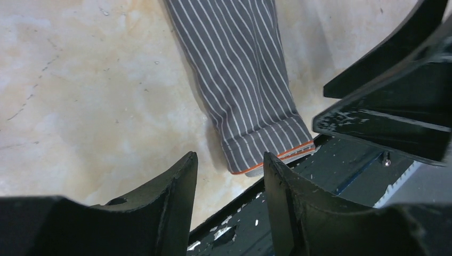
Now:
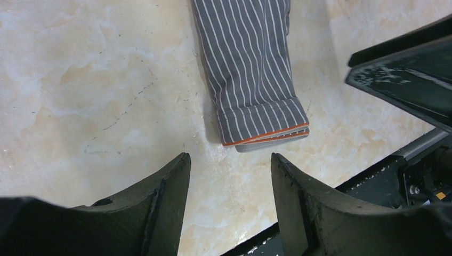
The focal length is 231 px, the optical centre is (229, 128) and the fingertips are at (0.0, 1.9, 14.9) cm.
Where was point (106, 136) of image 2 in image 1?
[15, 126]
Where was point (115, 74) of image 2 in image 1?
[4, 52]
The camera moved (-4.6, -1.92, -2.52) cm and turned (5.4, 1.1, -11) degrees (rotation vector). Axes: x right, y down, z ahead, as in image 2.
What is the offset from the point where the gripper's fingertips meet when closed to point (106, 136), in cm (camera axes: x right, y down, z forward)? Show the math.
In image 1: (15, 126)
Lens distortion: small
With the camera's turn undone = (15, 126) rotated by (-5.4, -1.1, 11) degrees = (10, 106)
Parallax in x = 10 - 106 = -96 px
Pixels from centre = 10 - 229 = -219 px
Depth = (focal length · move right - pixels from centre · move ahead) / parallax = (231 · (-4.6) - (-219) · (-2.52)) / (-96) = (-1062.6 - 551.88) / (-96) = -1614.48 / (-96) = 16.8 cm
Right of the camera = (x - centre x) · depth / focal length = (106 - 229) · 16.8 / 231 = -8.9 cm
Down from the camera = (y - centre y) · depth / focal length = (136 - 128) · 16.8 / 231 = 0.6 cm
From the fingertips = (right, down, depth) - fingertips = (-8.9, 0.6, 16.8) - (0.0, 1.9, 14.9) = (-8.9, -1.3, 1.9) cm
Between the fingers? no
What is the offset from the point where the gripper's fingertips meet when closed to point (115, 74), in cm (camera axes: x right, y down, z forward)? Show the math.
In image 1: (4, 52)
Lens distortion: small
With the camera's turn undone = (4, 52) rotated by (-5.4, -1.1, 11) degrees = (20, 33)
Parallax in x = 20 - 115 = -95 px
Pixels from centre = 20 - 229 = -209 px
Depth = (focal length · move right - pixels from centre · move ahead) / parallax = (231 · (-4.6) - (-209) · (-2.52)) / (-95) = (-1062.6 - 526.68) / (-95) = -1589.28 / (-95) = 16.7 cm
Right of the camera = (x - centre x) · depth / focal length = (115 - 229) · 16.7 / 231 = -8.2 cm
Down from the camera = (y - centre y) · depth / focal length = (74 - 128) · 16.7 / 231 = -3.9 cm
From the fingertips = (right, down, depth) - fingertips = (-8.2, -3.9, 16.7) - (0.0, 1.9, 14.9) = (-8.2, -5.8, 1.8) cm
Between the fingers? no
